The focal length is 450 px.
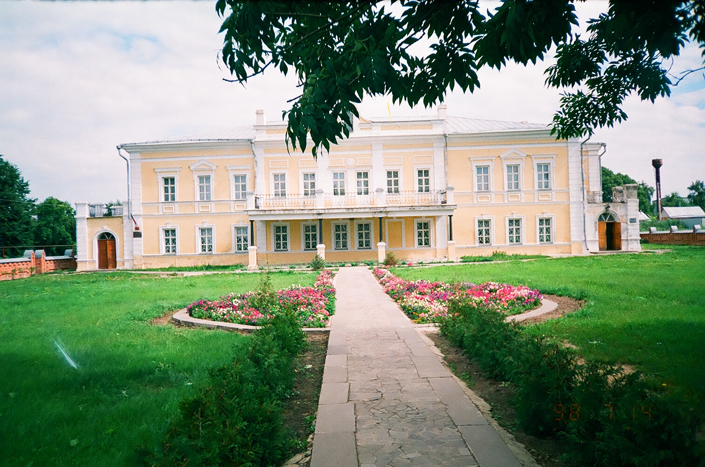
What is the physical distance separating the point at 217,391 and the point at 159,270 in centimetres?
2357

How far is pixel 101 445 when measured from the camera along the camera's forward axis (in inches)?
124

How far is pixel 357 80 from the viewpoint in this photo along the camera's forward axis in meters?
3.17

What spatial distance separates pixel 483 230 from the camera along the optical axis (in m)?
25.8

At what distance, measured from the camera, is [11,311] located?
8773 mm

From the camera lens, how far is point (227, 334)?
7328mm

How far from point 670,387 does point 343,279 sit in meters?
13.7

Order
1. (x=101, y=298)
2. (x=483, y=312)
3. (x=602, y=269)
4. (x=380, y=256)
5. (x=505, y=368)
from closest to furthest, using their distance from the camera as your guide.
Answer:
(x=505, y=368)
(x=483, y=312)
(x=101, y=298)
(x=602, y=269)
(x=380, y=256)

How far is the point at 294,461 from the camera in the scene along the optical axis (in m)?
3.36

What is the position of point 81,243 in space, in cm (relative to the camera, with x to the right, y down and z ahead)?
(-1547, 57, 2550)

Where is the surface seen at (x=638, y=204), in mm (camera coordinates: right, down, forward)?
(15589, -1588, 24359)

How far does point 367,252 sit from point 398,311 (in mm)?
15792

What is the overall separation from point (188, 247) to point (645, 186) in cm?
2571

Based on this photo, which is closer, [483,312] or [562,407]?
[562,407]

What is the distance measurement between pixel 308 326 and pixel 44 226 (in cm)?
552

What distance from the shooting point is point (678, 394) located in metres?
2.29

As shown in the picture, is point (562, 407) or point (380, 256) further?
point (380, 256)

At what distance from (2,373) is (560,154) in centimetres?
2687

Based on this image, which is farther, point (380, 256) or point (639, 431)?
point (380, 256)

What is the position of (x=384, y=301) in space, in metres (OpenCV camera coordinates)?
(0.81, 1.69, 11.13)

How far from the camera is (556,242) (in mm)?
25500

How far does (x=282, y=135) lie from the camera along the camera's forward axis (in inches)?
1001

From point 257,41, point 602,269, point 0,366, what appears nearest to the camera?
point 257,41
